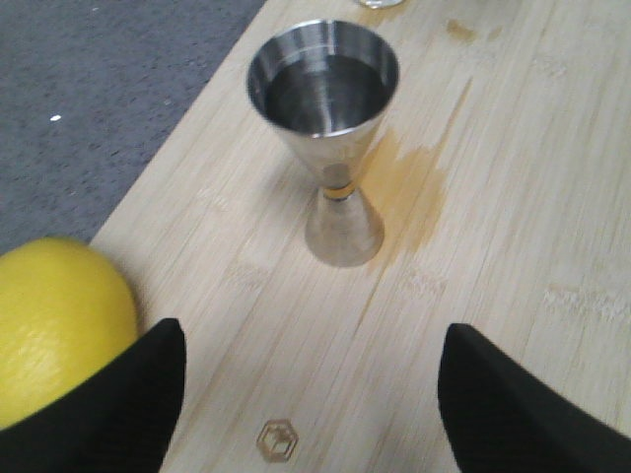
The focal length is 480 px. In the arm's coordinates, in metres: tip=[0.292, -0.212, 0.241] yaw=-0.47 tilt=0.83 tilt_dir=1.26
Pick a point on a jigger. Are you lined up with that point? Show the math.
Jigger: at (322, 79)
Spot straight below the gripper: (347, 401)
Gap right in the image ≈ 0.000 m
Gap up in the image ≈ 0.092 m
Image right, in the arm's axes = (cos(yaw), sin(yaw)) = (cos(-0.47), sin(-0.47)) = (0.892, -0.453)
Image up, in the arm's axes = (-sin(yaw), cos(yaw)) = (0.453, 0.892)
Move = gap right × image right + gap up × image up = 0.000 × (0.892, -0.453) + 0.092 × (0.453, 0.892) = (0.042, 0.082) m
Target = tip + move = (0.292, -0.212) + (0.042, 0.082) = (0.334, -0.130) m
Length of the move = √(0.042² + 0.082²) = 0.092 m
Lined up (within 0.02 m)? 0.092 ≥ 0.02, so no
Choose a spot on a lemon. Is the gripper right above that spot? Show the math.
Lemon: at (66, 303)
Spot straight below the gripper: (347, 401)
Gap right in the image ≈ -0.102 m
Gap up in the image ≈ 0.029 m
Image right, in the arm's axes = (cos(yaw), sin(yaw)) = (cos(-0.47), sin(-0.47)) = (0.892, -0.453)
Image up, in the arm's axes = (-sin(yaw), cos(yaw)) = (0.453, 0.892)
Move = gap right × image right + gap up × image up = -0.102 × (0.892, -0.453) + 0.029 × (0.453, 0.892) = (-0.078, 0.072) m
Target = tip + move = (0.292, -0.212) + (-0.078, 0.072) = (0.214, -0.140) m
Length of the move = √((-0.078)² + 0.072²) = 0.106 m
Lined up (within 0.02 m)? 0.106 ≥ 0.02, so no
